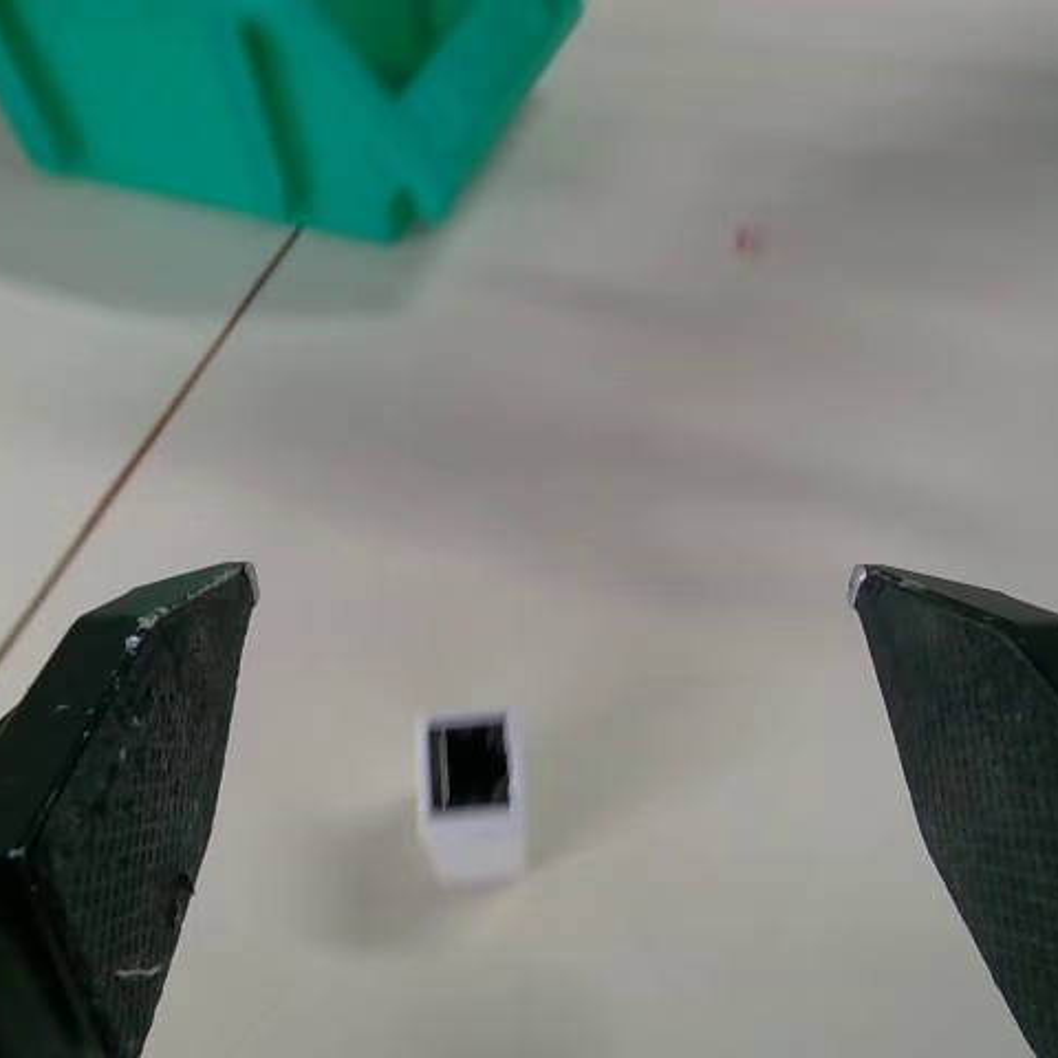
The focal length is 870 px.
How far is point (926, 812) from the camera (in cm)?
8.7
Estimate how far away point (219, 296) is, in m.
0.251
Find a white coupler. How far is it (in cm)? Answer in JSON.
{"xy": [472, 796], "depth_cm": 14.2}
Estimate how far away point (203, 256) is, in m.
0.261
